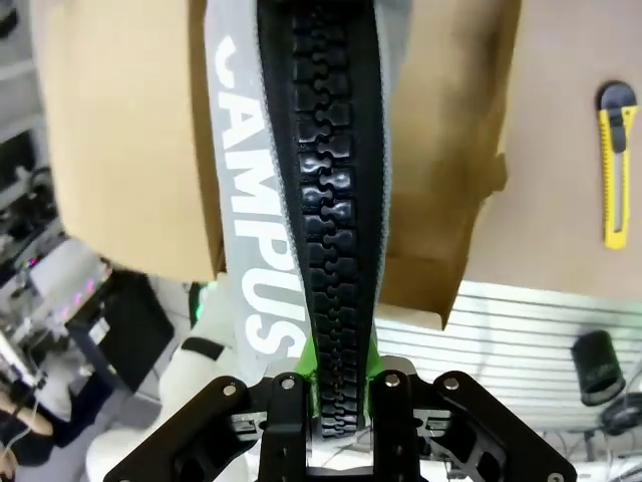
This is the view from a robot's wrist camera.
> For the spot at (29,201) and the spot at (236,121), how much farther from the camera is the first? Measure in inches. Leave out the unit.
58.4
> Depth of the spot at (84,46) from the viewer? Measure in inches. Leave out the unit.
7.9
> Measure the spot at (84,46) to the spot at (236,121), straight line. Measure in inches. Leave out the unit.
7.4
